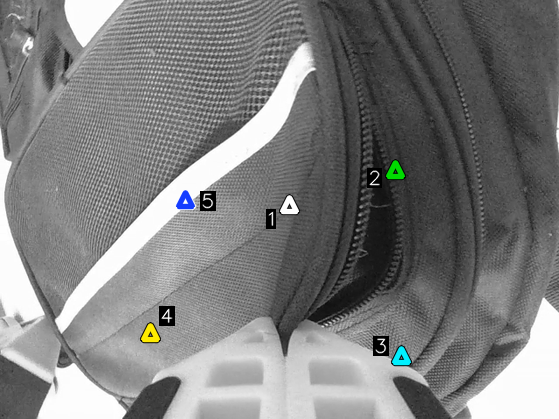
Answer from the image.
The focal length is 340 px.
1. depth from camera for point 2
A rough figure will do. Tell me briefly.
Point 2 sits about 10 cm away.
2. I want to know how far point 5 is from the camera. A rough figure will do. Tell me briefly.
It's about 11 cm away.
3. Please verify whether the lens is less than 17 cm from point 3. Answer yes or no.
Yes.
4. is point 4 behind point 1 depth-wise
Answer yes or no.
Yes.
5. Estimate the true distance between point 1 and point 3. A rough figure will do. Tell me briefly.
I'd say 7 cm.
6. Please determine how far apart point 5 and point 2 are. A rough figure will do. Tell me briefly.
Somewhere around 7 cm.
